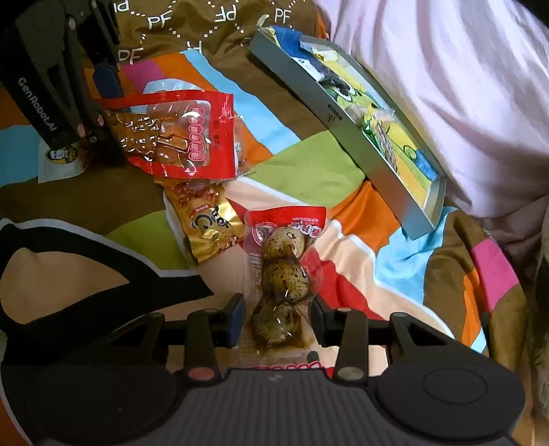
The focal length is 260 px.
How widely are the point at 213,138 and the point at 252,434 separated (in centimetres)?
19.6

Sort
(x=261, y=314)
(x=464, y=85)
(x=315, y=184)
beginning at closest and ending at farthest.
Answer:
1. (x=261, y=314)
2. (x=315, y=184)
3. (x=464, y=85)

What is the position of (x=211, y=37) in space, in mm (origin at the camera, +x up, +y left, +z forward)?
(278, 90, 262)

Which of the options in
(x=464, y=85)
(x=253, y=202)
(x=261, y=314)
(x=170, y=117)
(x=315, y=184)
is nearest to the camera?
(x=261, y=314)

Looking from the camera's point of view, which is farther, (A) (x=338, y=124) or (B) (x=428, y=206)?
(B) (x=428, y=206)

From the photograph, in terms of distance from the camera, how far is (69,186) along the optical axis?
13.0 cm

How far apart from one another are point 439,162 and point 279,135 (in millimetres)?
344

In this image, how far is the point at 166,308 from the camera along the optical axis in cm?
14.4

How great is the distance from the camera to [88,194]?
140 mm

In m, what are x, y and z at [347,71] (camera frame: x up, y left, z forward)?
(0.342, -0.144, 0.424)

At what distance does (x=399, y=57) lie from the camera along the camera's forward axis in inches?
13.80

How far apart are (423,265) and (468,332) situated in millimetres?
106

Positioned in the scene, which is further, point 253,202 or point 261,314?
point 253,202

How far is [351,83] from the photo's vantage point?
1.348 ft

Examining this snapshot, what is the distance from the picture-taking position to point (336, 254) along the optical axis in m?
0.234

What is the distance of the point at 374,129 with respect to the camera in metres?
0.254

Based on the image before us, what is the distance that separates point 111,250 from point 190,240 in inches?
2.24

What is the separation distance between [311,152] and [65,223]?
239mm

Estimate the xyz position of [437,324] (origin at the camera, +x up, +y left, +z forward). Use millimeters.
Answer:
(-82, -155, 201)

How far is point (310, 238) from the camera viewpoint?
166 millimetres

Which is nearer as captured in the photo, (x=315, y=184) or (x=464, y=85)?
(x=315, y=184)

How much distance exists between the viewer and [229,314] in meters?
0.102

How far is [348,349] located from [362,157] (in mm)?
257
